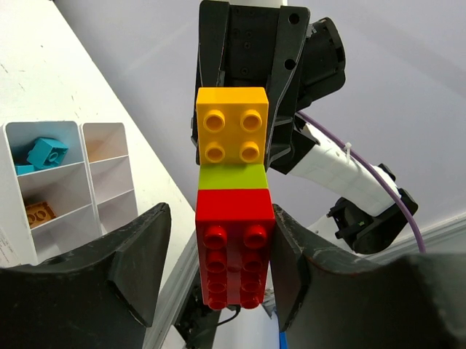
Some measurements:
Q1. If we keep only the pixel columns to the right of the yellow brick at pixel (231,113)'s center, is the cyan lego at pixel (47,154)'s center kept?
A1. No.

Q2. When the cyan lego at pixel (47,154) and the yellow brick at pixel (231,113) are slid together sideways, which edge of the yellow brick at pixel (231,113) makes contact, left or right?
A2. Left.

Q3. Under the rule 'ignore the lime green brick at pixel (214,176) unless it is the farther of it and the cyan lego at pixel (47,154) from the lens', is the lime green brick at pixel (214,176) ignored?
A3. Yes.

Q4. To touch the cyan lego at pixel (47,154), would the camera have to travel farther than the lime green brick at pixel (214,176) is from it?
A4. Yes.

Q5. Turn the image a quarter turn anticlockwise: which of the red lego at pixel (235,218) or the cyan lego at pixel (47,154) is then nearer the right-hand edge?
A5. The red lego.

